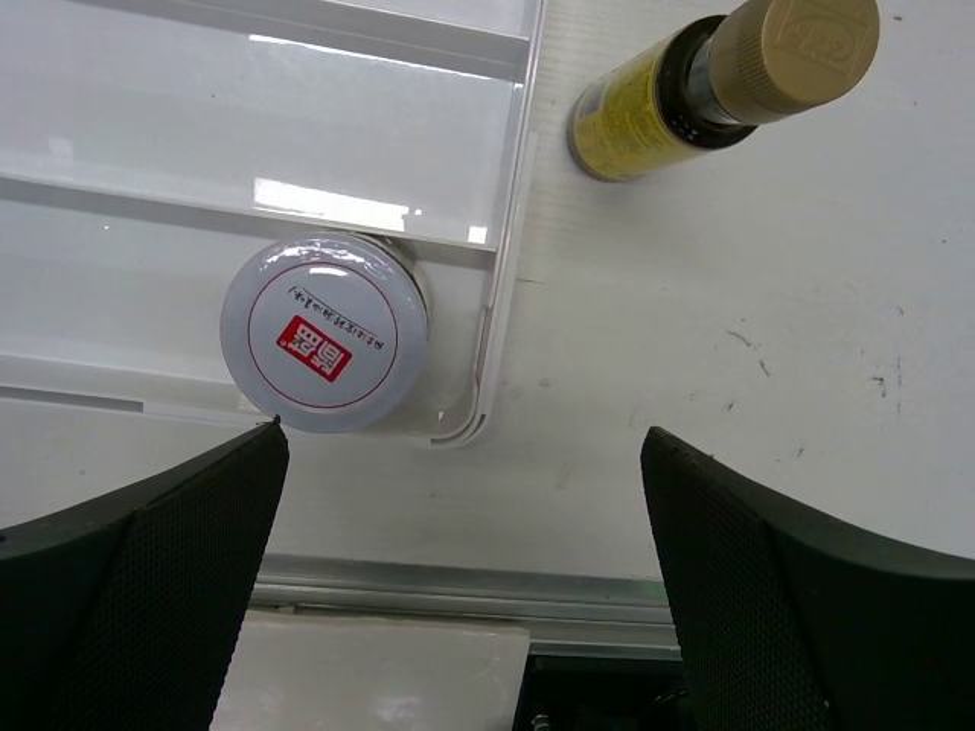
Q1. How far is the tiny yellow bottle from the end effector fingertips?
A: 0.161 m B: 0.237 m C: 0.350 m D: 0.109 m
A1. D

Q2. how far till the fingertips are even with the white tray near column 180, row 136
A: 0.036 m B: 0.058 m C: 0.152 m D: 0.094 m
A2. C

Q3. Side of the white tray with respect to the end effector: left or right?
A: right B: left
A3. B

